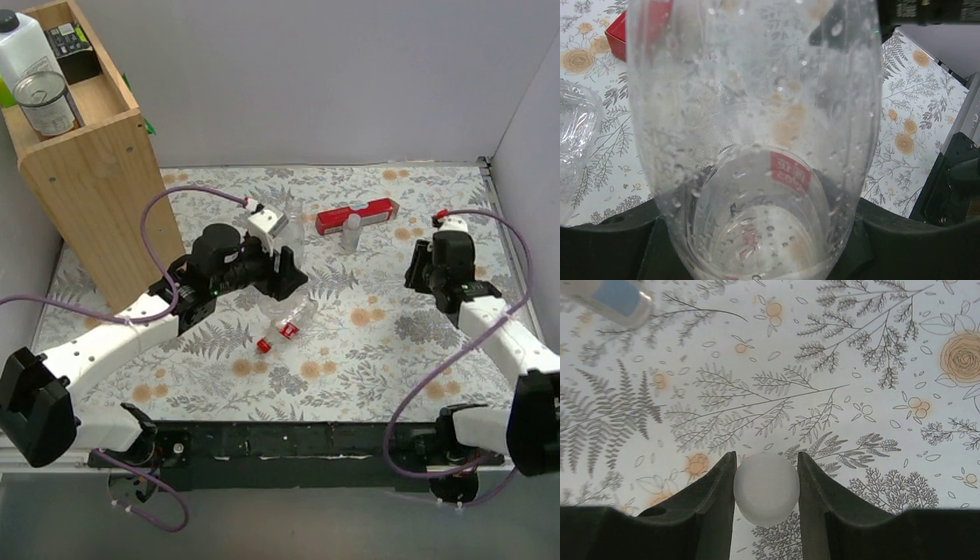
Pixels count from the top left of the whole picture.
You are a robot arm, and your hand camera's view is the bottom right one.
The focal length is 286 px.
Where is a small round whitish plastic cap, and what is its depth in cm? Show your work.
Position in the image: (766, 489)
Edges: (759, 453), (774, 525)
Size in the image = √((774 - 759)² + (525 - 453)²) = 74 px
True size ≈ 3.6 cm
Depth = focal length · true size / size in the image = 286 · 3.6 / 74 = 13.9 cm
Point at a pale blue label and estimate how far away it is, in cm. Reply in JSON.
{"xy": [619, 295], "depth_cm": 21.0}
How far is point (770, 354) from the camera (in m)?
0.238
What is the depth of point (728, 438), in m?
0.243
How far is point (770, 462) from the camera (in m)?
0.143
